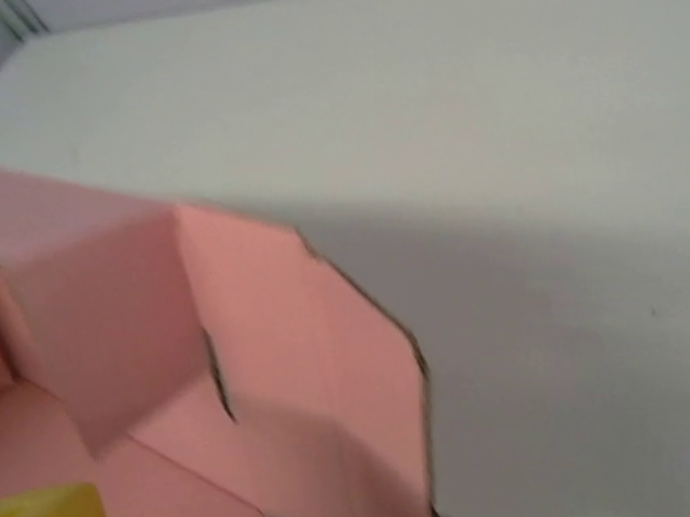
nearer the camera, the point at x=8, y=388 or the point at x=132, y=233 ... the point at x=132, y=233
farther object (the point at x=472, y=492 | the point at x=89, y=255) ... the point at x=472, y=492
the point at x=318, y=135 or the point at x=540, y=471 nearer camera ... the point at x=540, y=471
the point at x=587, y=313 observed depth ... 28 centimeters
